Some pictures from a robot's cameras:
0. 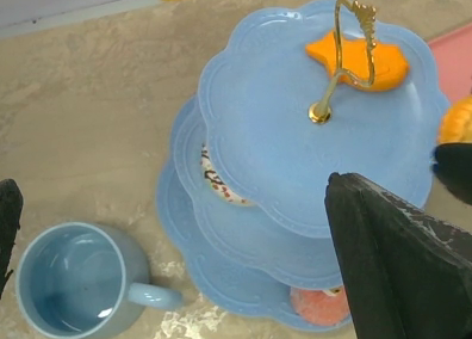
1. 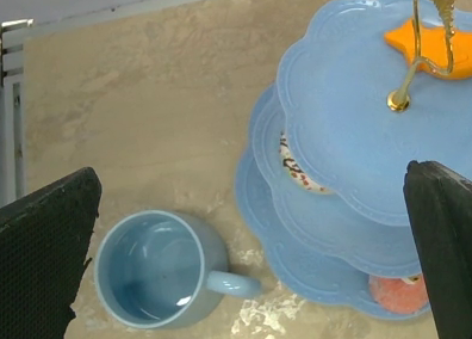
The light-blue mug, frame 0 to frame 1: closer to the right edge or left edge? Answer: right edge
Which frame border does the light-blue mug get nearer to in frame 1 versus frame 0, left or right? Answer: right
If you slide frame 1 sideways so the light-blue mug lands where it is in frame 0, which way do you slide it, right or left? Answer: left
